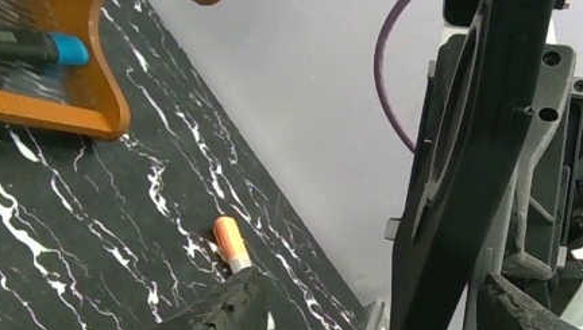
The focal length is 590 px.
In this picture, how far from the camera is the point at (41, 115) (centimetres)? Format: JSON
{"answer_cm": 43.6}
Report the depth value at the point at (510, 260). (Unit: centimetres) Format: JSON
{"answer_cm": 17.0}
What distance separates the point at (486, 197) from the camera (centimetres)? Format: JSON
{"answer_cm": 13.2}
I wonder if the point at (293, 213) is further away from the camera than the point at (157, 217). Format: JSON
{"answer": true}
The point at (235, 224): less than 20 centimetres from camera? Format: JSON
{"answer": false}
Depth to the point at (182, 99), please. (Unit: centimetres) Format: JSON
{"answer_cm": 68.8}
Quick check: how far is the point at (235, 224) from the point at (41, 115) (centimetres)? Format: JSON
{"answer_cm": 21.1}
